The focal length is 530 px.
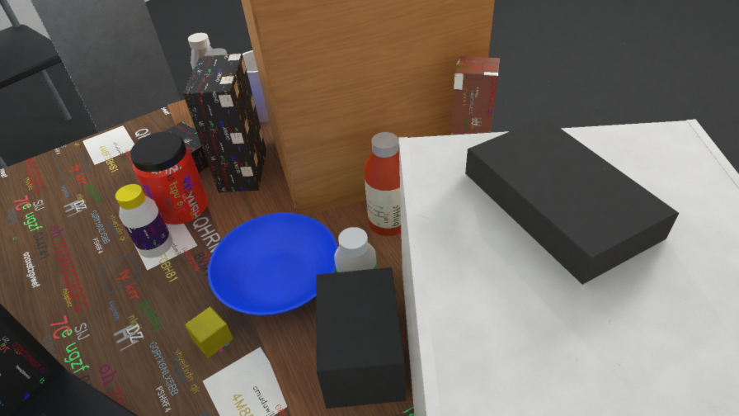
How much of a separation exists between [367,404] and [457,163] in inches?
9.74

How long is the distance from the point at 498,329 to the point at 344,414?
23.3 cm

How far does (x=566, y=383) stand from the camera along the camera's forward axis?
314 mm

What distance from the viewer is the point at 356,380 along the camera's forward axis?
0.48 meters

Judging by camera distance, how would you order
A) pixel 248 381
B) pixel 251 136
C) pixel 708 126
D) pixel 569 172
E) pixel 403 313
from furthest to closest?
1. pixel 708 126
2. pixel 251 136
3. pixel 403 313
4. pixel 248 381
5. pixel 569 172

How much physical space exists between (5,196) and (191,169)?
323mm

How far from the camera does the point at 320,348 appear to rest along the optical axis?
0.48 meters

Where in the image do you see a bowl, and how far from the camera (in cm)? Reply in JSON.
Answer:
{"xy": [271, 263], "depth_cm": 64.5}

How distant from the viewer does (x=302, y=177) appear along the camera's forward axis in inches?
25.94

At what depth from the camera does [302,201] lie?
686 millimetres

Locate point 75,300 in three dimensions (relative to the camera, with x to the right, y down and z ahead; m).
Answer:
(-0.350, 0.110, 0.630)

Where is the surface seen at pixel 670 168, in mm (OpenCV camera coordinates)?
(251, -33, 441)

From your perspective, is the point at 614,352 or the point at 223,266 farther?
the point at 223,266

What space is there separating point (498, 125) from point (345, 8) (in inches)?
72.06

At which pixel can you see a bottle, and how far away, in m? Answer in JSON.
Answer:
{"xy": [383, 185], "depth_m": 0.609}

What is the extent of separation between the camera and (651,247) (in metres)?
0.38

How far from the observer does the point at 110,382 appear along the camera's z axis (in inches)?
21.70

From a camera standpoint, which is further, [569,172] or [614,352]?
[569,172]

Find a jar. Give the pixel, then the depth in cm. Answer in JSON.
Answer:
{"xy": [169, 177], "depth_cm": 64.7}

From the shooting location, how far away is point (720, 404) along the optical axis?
30.0 cm
